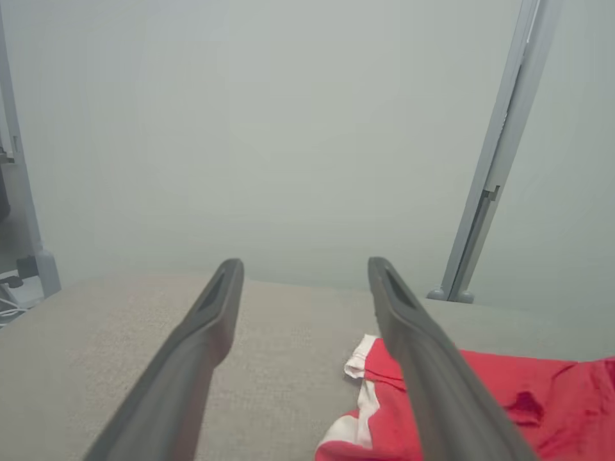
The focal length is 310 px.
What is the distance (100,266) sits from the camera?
756mm

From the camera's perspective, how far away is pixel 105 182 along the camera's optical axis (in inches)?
27.05

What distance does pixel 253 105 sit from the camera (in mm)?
632

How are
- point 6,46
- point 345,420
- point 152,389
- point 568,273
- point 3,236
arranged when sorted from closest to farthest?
1. point 152,389
2. point 345,420
3. point 6,46
4. point 568,273
5. point 3,236

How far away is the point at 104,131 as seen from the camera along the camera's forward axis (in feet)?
2.134

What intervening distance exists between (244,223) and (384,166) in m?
0.328

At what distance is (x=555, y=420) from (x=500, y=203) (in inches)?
21.45

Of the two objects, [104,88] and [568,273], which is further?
[568,273]

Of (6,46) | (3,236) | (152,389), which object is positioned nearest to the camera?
(152,389)

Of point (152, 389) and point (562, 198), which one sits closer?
point (152, 389)

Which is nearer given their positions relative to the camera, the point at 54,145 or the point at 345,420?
the point at 345,420

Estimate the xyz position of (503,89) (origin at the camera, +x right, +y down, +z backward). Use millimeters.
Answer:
(381, -274, -612)

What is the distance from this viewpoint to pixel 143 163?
2.206 feet

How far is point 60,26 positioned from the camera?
58.4 cm

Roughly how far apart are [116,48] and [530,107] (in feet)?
2.647

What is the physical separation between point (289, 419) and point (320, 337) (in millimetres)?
111

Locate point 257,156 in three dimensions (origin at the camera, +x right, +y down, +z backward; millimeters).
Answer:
(-103, -152, -664)

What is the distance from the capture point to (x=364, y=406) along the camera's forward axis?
0.250 meters

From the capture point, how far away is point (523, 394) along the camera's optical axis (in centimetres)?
26.9

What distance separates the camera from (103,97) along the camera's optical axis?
2.059ft

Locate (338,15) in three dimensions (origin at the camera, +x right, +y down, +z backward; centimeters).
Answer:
(5.6, -38.8, -57.9)

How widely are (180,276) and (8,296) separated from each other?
0.897m

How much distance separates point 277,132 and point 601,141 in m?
0.665
